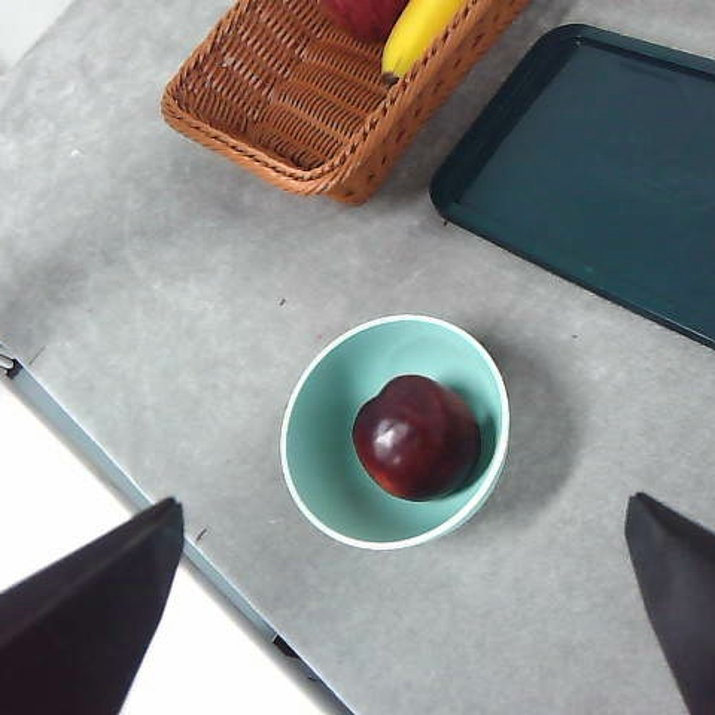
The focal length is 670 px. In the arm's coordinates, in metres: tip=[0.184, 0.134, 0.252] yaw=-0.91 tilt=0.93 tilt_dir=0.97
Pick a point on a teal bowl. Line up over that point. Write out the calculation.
Teal bowl: at (315, 466)
Where the gripper would land: (587, 642)
Gap right in the picture: about -0.130 m
Gap up in the picture: about 0.088 m
Picture right, in the arm's axes = (cos(yaw), sin(yaw)) = (cos(-0.91), sin(-0.91)) = (0.614, -0.790)
Picture up, in the arm's axes = (-sin(yaw), cos(yaw)) = (0.790, 0.614)
Move = gap right * picture right + gap up * picture up = -0.130 * (0.614, -0.790) + 0.088 * (0.790, 0.614) = (-0.010, 0.157) m
Goal = tip + move = (0.184, 0.134) + (-0.010, 0.157) = (0.174, 0.291) m
Distance to move = sqrt((-0.010)^2 + 0.157^2) = 0.157 m
Already lined up (within 0.02 m)? 0.157 >= 0.02, so no
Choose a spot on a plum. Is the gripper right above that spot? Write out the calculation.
Plum: at (417, 438)
Where the gripper would land: (587, 642)
Gap right in the picture: about -0.061 m
Gap up in the picture: about 0.085 m
Picture right, in the arm's axes = (cos(yaw), sin(yaw)) = (cos(-0.91), sin(-0.91)) = (0.614, -0.790)
Picture up, in the arm's axes = (-sin(yaw), cos(yaw)) = (0.790, 0.614)
Move = gap right * picture right + gap up * picture up = -0.061 * (0.614, -0.790) + 0.085 * (0.790, 0.614) = (0.030, 0.100) m
Goal = tip + move = (0.184, 0.134) + (0.030, 0.100) = (0.214, 0.234) m
Distance to move = sqrt(0.030^2 + 0.100^2) = 0.104 m
Lined up (within 0.02 m)? 0.104 >= 0.02, so no
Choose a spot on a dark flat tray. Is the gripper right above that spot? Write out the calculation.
Dark flat tray: at (678, 179)
Where the gripper would land: (587, 642)
Gap right in the picture: about 0.083 m
Gap up in the picture: about 0.242 m
Picture right, in the arm's axes = (cos(yaw), sin(yaw)) = (cos(-0.91), sin(-0.91)) = (0.614, -0.790)
Picture up, in the arm's axes = (-sin(yaw), cos(yaw)) = (0.790, 0.614)
Move = gap right * picture right + gap up * picture up = 0.083 * (0.614, -0.790) + 0.242 * (0.790, 0.614) = (0.242, 0.083) m
Goal = tip + move = (0.184, 0.134) + (0.242, 0.083) = (0.426, 0.217) m
Distance to move = sqrt(0.242^2 + 0.083^2) = 0.256 m
Lined up (within 0.02 m)? 0.256 >= 0.02, so no
